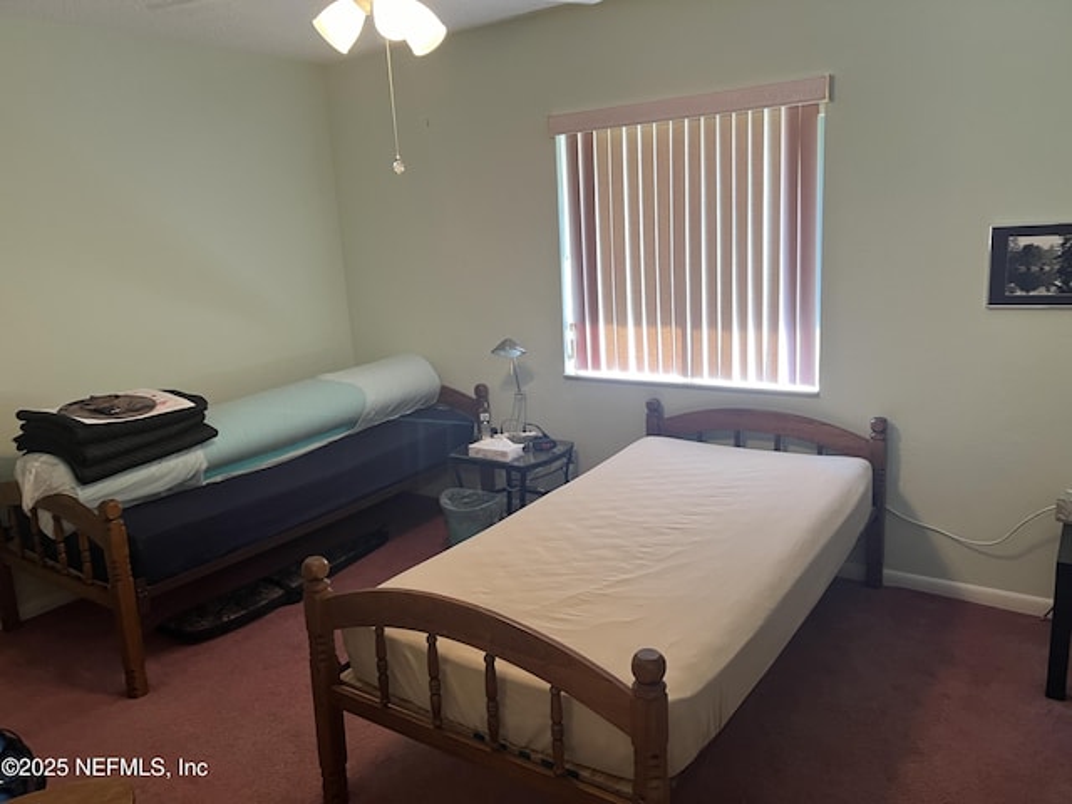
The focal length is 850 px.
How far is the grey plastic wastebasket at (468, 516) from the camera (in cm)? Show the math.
Edge pixels: (439, 505), (505, 505)
Actual size ≈ 30.0 cm
Size in pixels = 505 - 439 = 66 px
Distance from the camera = focal length · actual size / size in pixels = 850 · 30.0 / 66 = 386.4 cm
